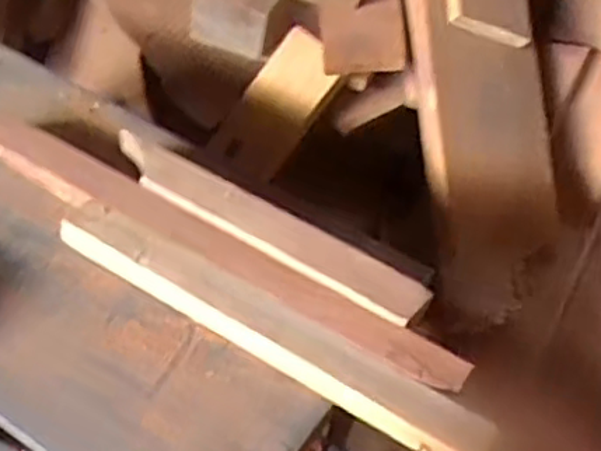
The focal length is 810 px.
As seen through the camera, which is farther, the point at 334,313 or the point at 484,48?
the point at 484,48

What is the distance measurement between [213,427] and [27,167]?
1.236 feet

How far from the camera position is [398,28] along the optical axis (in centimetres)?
119.9

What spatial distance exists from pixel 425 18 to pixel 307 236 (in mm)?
471

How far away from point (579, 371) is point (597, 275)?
0.447 ft

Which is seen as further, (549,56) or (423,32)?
(549,56)

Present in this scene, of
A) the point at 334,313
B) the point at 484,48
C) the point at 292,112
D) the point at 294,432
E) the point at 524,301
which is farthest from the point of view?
the point at 292,112

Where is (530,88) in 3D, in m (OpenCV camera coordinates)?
(0.339, -0.202, 1.207)

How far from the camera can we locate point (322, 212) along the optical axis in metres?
1.356

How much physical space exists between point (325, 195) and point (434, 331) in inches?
14.19

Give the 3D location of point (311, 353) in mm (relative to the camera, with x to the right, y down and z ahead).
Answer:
(10, 115, 724)

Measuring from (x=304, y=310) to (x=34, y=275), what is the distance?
0.268 m

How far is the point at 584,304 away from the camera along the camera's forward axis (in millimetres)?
1135

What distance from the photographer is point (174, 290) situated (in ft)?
2.512

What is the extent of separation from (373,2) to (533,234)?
1.353 feet

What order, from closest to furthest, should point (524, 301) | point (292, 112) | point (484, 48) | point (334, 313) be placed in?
point (334, 313) < point (524, 301) < point (484, 48) < point (292, 112)

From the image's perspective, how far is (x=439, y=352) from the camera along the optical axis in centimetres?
73.6

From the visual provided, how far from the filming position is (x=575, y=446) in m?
1.161

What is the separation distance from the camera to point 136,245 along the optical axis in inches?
31.00

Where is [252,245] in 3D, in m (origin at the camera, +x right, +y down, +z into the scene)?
(-0.048, 0.020, 0.805)

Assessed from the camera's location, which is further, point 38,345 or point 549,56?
point 549,56

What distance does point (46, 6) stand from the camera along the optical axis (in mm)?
1545

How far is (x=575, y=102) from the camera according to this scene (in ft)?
4.224
